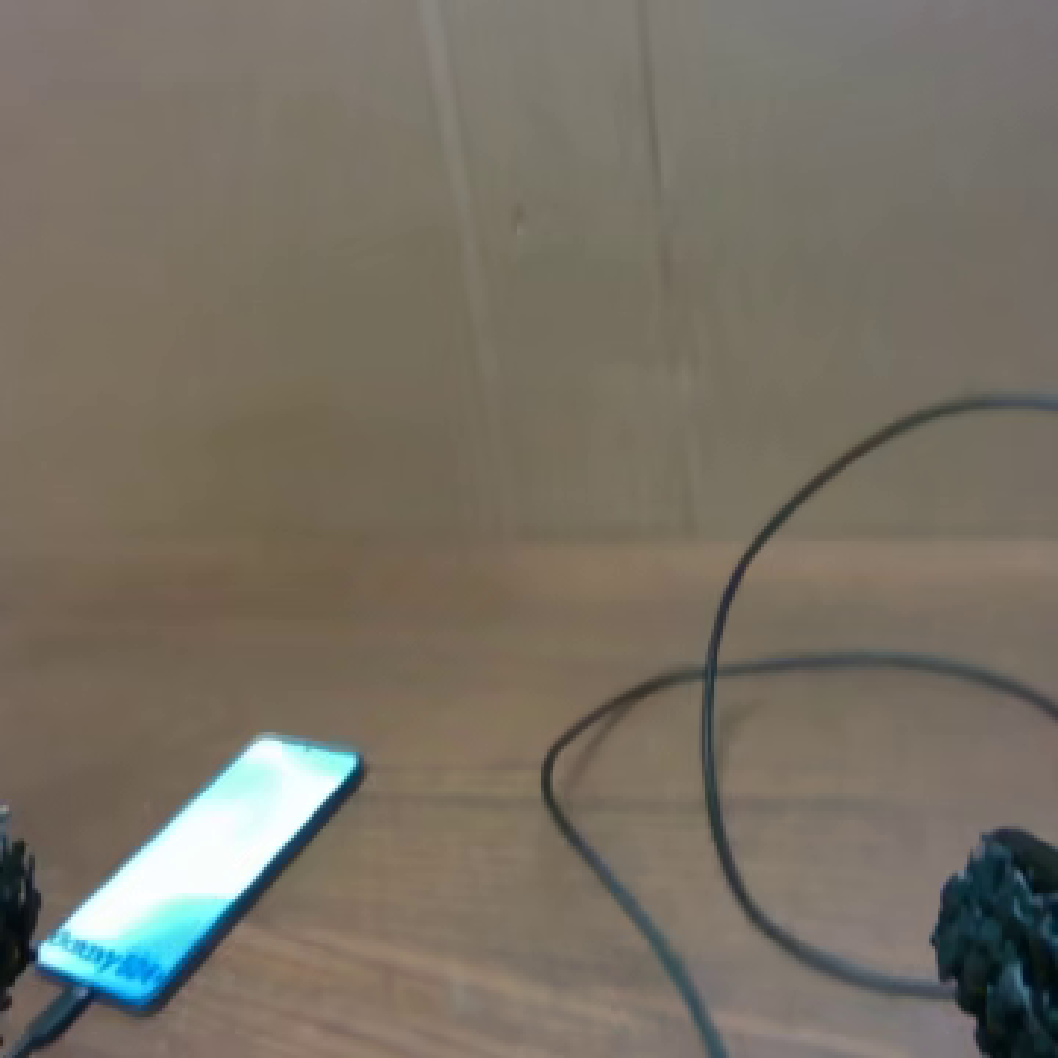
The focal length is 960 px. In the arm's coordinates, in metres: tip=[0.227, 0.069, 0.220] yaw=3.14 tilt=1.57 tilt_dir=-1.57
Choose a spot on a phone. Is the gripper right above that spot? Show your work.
Phone: at (174, 897)
Going straight down, the gripper lands: below the picture
Offset right in the picture ≈ -0.192 m
Offset up in the picture ≈ 0.246 m
Picture right, in the arm's axes = (cos(yaw), sin(yaw)) = (cos(3.14), sin(3.14)) = (-1.000, 0.002)
Picture up, in the arm's axes = (-sin(yaw), cos(yaw)) = (-0.002, -1.000)
Move = offset right × picture right + offset up × picture up = -0.192 × (-1.000, 0.002) + 0.246 × (-0.002, -1.000) = (0.192, -0.246) m
Goal = tip + move = (0.227, 0.069) + (0.192, -0.246) = (0.419, -0.177) m
Distance to move = √(0.192² + (-0.246)²) = 0.312 m
Lined up (within 0.02 m)? 0.312 ≥ 0.02, so no
